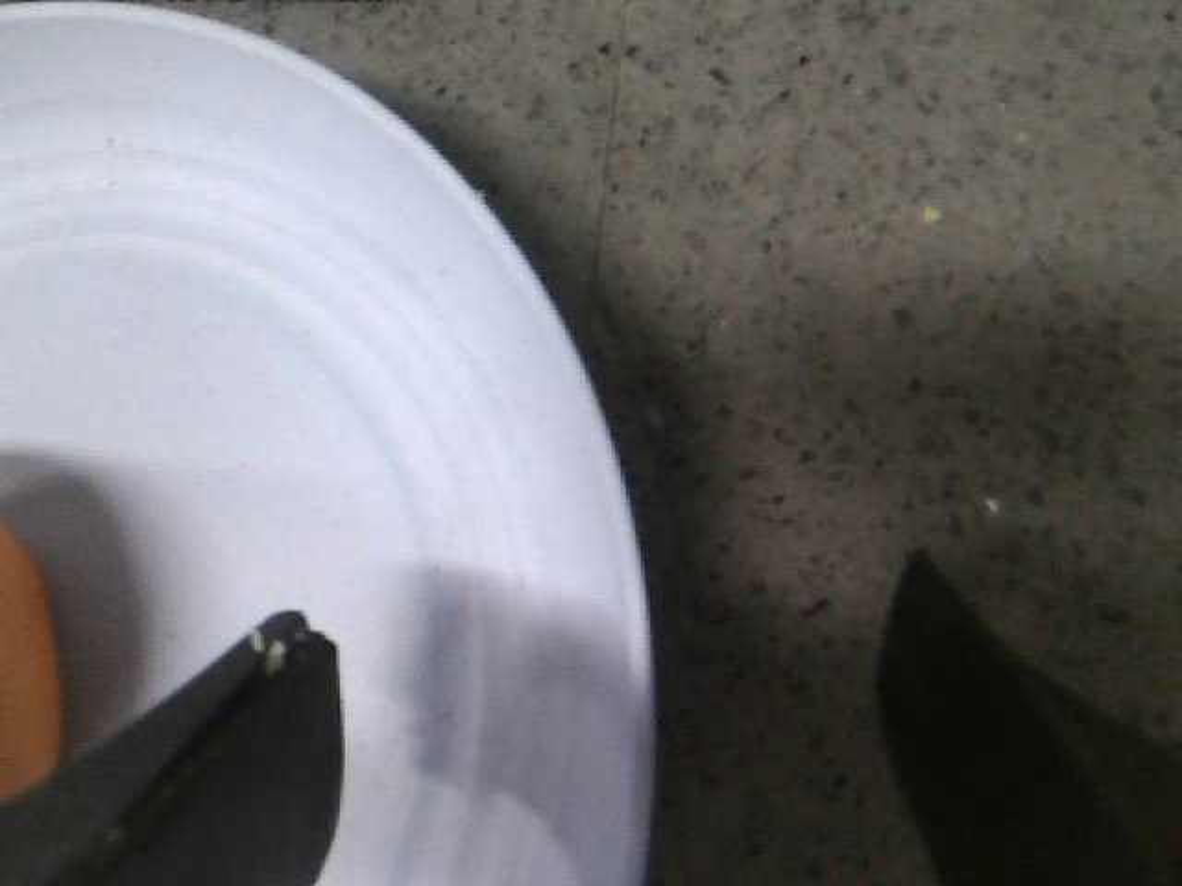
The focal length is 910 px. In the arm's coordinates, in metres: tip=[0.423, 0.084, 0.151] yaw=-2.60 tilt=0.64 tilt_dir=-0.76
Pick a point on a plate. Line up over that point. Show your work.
Plate: at (292, 383)
Where the gripper would land: (610, 670)
Error right in the image ≈ -0.061 m
Error up in the image ≈ 0.050 m
Image right, in the arm's axes = (cos(yaw), sin(yaw)) = (cos(-2.60), sin(-2.60)) = (-0.857, -0.516)
Image up, in the arm's axes = (-sin(yaw), cos(yaw)) = (0.516, -0.857)
Move = error right · image right + error up · image up = -0.061 · (-0.857, -0.516) + 0.050 · (0.516, -0.857) = (0.078, -0.011) m
Goal = tip + move = (0.423, 0.084) + (0.078, -0.011) = (0.501, 0.073) m
Length of the move = √(0.078² + (-0.011)²) = 0.079 m
Already lined up (within 0.02 m)? 0.079 ≥ 0.02, so no
